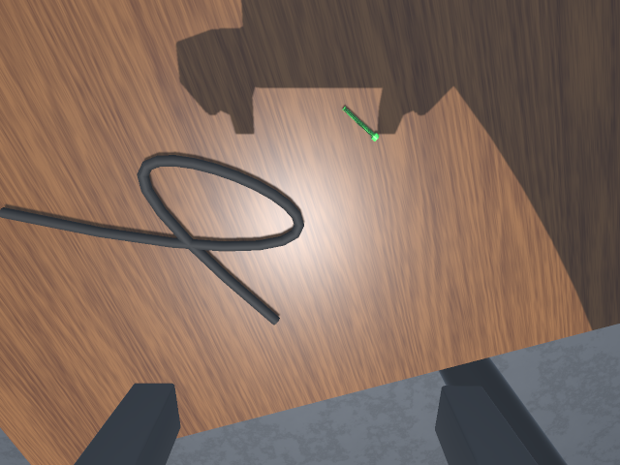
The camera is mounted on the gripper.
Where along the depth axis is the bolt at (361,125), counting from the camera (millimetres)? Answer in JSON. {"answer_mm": 214}
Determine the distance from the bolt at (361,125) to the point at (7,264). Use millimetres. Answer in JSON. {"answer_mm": 253}
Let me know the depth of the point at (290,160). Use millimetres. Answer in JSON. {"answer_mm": 223}
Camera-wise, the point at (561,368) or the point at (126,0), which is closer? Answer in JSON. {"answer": "point at (126,0)"}
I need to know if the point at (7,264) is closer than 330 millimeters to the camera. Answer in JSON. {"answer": true}
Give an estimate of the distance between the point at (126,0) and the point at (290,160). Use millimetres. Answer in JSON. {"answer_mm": 121}
